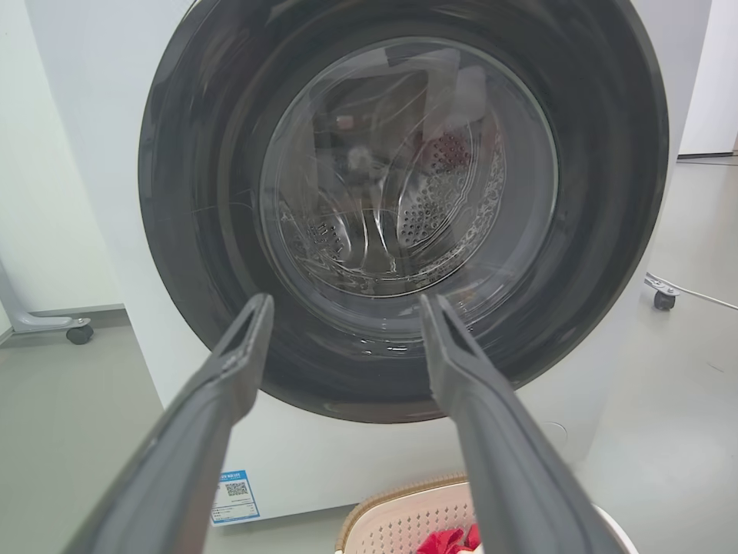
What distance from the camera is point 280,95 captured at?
313mm

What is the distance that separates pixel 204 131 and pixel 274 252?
0.136m

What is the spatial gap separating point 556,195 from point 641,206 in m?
0.083

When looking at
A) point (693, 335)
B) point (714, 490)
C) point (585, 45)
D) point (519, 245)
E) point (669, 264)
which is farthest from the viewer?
point (669, 264)

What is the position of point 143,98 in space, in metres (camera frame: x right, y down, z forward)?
(-0.184, -0.147, 0.298)

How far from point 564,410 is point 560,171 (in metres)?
0.353

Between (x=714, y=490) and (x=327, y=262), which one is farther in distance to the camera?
(x=714, y=490)

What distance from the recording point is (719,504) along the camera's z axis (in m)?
0.578

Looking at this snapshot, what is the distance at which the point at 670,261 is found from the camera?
1389mm

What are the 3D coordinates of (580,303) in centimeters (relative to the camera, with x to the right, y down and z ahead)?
(24.2, 3.0, 44.1)

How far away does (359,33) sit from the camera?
29.4cm

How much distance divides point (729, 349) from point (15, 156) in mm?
1823

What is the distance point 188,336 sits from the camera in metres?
0.398

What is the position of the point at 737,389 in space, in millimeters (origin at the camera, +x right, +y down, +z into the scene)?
(790, 241, 808)

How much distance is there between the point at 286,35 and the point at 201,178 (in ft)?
0.430

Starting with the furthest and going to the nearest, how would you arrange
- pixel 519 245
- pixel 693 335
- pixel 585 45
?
pixel 693 335
pixel 519 245
pixel 585 45

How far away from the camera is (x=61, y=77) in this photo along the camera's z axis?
0.284m

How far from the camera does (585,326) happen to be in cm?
45.0

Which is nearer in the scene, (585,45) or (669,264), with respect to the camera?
(585,45)

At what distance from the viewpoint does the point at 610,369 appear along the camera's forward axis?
0.532 metres

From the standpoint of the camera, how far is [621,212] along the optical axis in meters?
0.400

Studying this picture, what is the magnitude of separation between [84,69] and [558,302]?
1.666 ft
